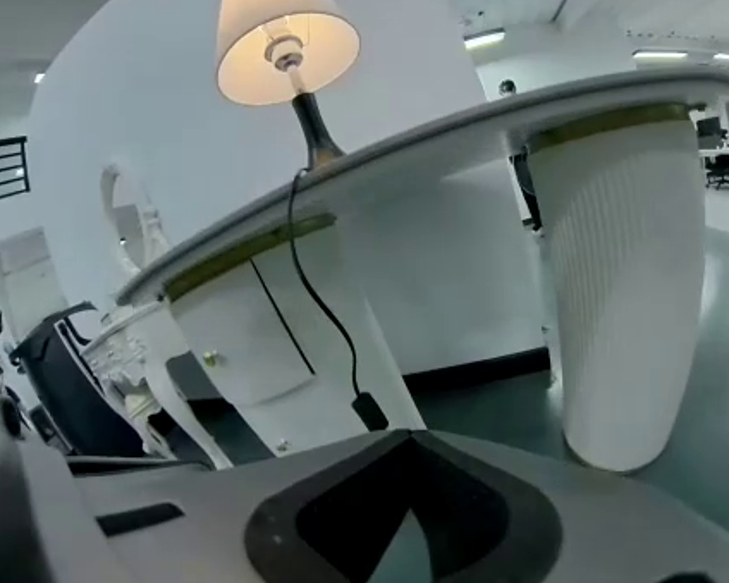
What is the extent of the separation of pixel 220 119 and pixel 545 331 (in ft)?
4.746

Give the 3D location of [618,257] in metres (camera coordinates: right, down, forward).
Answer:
(0.341, -0.054, 0.253)

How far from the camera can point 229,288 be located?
39.8 cm

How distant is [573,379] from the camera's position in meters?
0.394

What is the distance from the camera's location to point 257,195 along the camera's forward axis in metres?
0.886

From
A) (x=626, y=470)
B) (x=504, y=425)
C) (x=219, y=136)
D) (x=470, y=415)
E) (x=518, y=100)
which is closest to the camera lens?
(x=518, y=100)

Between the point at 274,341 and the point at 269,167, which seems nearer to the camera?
the point at 274,341

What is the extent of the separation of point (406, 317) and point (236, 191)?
2.541ft

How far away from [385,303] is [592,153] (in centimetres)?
73.9

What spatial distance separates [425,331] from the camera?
0.892 meters

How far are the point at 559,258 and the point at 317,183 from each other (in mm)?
375

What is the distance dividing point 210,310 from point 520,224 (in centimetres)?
79.1

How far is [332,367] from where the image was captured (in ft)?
1.561

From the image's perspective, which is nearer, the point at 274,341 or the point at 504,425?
the point at 274,341

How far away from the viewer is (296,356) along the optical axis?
438 millimetres

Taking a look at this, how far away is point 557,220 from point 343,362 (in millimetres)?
446

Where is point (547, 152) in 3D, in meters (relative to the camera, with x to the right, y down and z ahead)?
(0.252, -0.206, 0.291)

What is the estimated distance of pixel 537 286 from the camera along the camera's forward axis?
0.711m

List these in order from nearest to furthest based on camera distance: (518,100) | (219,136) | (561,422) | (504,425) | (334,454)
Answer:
(334,454) < (518,100) < (561,422) < (504,425) < (219,136)

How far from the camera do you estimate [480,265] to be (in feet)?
2.473

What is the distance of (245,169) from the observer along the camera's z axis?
0.865 m

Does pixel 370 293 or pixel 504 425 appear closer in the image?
pixel 504 425

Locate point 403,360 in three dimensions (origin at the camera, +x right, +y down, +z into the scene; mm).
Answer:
(145, 265, 965)
